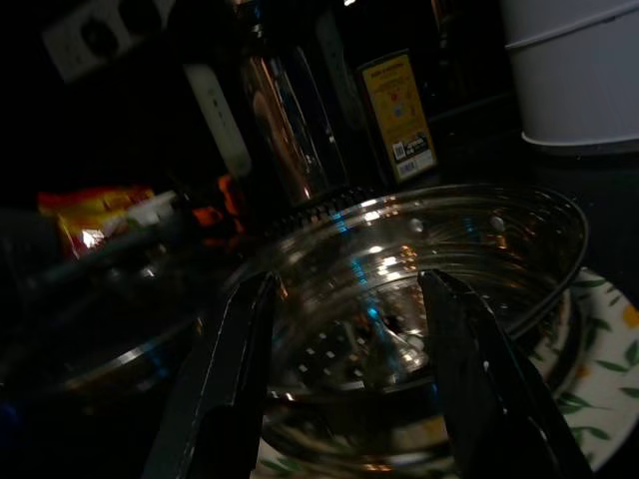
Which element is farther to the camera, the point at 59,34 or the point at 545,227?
the point at 59,34

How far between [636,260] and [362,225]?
0.141 meters

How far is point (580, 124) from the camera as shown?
1.149 ft

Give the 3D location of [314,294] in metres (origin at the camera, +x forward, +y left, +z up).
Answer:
(0.241, 0.004, -0.035)

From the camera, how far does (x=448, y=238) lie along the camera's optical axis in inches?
8.80

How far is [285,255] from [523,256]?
0.416 ft

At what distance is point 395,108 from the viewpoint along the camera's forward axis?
46.8cm

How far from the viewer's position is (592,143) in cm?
34.7

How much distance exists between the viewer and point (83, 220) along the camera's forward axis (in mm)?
569

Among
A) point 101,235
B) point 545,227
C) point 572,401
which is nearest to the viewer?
point 572,401

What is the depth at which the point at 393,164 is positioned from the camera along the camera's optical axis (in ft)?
1.575

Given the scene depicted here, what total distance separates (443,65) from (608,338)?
0.496m

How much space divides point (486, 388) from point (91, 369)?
299mm

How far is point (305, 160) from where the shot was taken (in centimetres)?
38.1

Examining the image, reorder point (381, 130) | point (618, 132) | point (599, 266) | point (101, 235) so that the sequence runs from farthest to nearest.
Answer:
1. point (101, 235)
2. point (381, 130)
3. point (618, 132)
4. point (599, 266)

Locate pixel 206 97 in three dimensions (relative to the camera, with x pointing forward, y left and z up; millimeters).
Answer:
(387, 109, 133)

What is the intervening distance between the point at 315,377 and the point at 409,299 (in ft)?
0.213

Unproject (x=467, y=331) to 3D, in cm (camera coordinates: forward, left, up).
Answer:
(7.8, -2.9, -1.9)

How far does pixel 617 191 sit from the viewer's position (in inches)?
11.01

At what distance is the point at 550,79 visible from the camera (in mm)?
355

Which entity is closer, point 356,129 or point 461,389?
point 461,389

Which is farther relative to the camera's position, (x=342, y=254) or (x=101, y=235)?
(x=101, y=235)

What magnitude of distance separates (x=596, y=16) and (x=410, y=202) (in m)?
0.228
